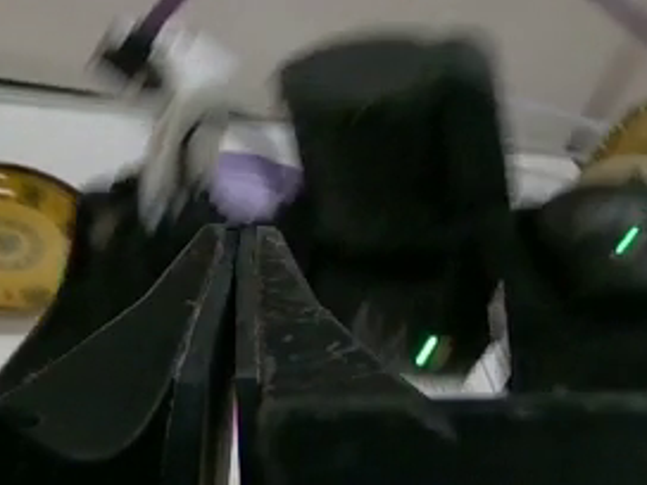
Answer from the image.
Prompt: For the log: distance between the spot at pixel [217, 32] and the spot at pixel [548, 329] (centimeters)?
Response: roughly 62.9 centimeters

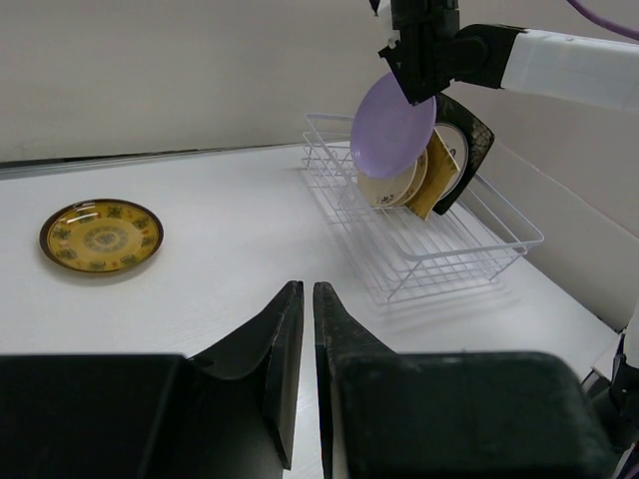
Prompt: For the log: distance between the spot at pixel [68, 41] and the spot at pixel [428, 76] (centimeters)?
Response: roughly 50.1 centimeters

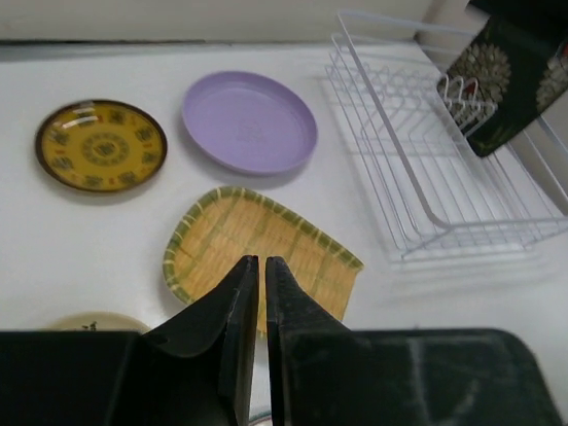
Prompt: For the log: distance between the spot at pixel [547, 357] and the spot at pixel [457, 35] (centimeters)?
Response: roughly 66.6 centimeters

